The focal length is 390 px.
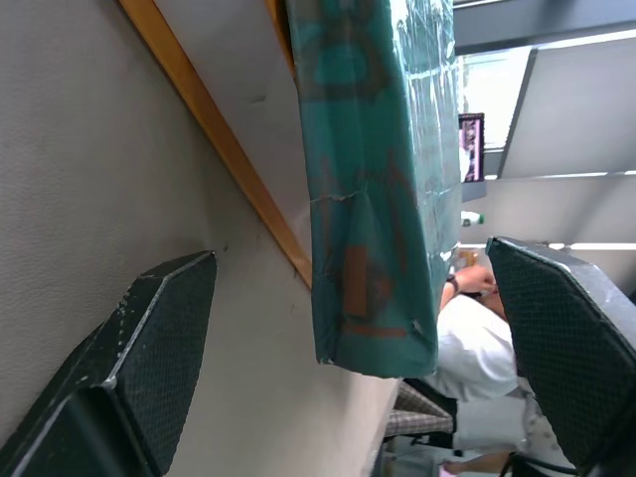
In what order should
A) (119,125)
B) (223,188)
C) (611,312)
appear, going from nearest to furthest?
(611,312), (119,125), (223,188)

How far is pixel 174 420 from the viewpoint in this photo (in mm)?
72

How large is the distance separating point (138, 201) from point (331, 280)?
5.3 cm

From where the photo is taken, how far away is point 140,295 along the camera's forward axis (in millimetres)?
70

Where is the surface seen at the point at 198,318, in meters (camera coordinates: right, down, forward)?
(-0.026, 0.017, 0.087)

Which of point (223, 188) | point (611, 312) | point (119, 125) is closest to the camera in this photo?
point (611, 312)

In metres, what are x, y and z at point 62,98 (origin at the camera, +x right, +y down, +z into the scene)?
(-0.053, -0.030, 0.081)

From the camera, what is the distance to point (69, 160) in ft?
0.270

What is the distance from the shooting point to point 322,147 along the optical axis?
0.272 feet

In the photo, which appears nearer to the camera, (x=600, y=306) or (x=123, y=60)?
(x=600, y=306)

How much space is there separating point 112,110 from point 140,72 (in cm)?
1.4

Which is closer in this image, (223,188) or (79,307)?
(79,307)

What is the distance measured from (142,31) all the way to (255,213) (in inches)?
2.77

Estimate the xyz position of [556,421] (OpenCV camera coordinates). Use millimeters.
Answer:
(46, 35, 74)

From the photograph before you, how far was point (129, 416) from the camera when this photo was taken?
5.9 cm

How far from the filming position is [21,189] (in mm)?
74

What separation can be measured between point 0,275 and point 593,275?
0.352 ft

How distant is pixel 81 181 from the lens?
85 mm

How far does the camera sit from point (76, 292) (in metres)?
0.083

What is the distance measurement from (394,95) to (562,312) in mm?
52

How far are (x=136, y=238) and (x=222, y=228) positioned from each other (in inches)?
1.31

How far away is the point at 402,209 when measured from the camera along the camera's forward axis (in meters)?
0.083

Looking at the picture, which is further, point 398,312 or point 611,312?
point 398,312
